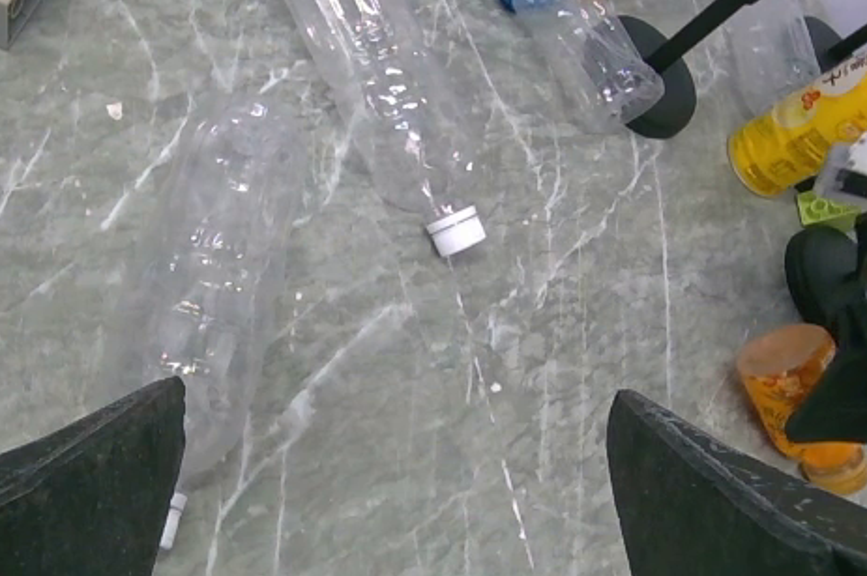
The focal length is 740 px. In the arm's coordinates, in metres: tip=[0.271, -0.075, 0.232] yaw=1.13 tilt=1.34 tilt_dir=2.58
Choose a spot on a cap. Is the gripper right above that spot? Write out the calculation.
Cap: at (457, 230)
Going straight down, the gripper lands at: (185, 534)
Error right in the image ≈ 0.123 m
Error up in the image ≈ 0.177 m
Image right, in the arm's axes = (cos(yaw), sin(yaw)) = (cos(1.13), sin(1.13)) = (0.427, 0.904)
Image up, in the arm's axes = (-sin(yaw), cos(yaw)) = (-0.904, 0.427)
Move = error right × image right + error up × image up = 0.123 × (0.427, 0.904) + 0.177 × (-0.904, 0.427) = (-0.107, 0.187) m
Goal = tip + move = (0.271, -0.075) + (-0.107, 0.187) = (0.164, 0.112) m
Length of the move = √((-0.107)² + 0.187²) = 0.215 m
Lined up (within 0.02 m)? 0.215 ≥ 0.02, so no
